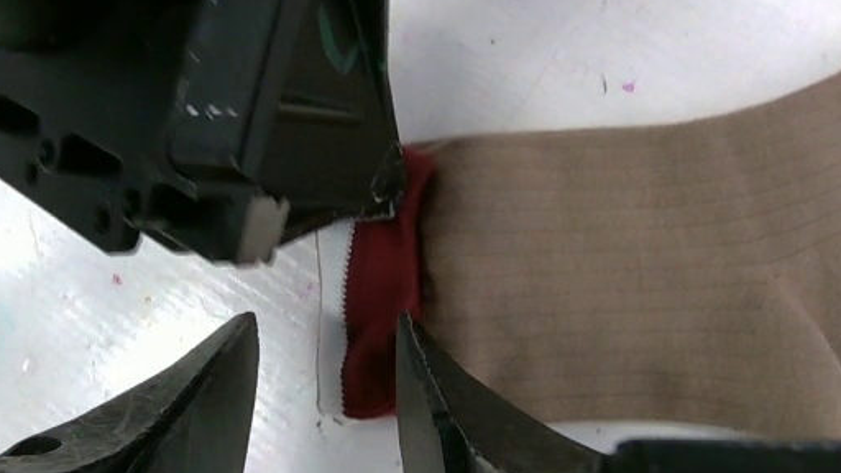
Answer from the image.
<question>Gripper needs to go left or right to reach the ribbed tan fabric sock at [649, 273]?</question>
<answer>right</answer>
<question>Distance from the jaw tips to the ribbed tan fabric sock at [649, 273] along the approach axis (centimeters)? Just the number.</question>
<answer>2.9</answer>
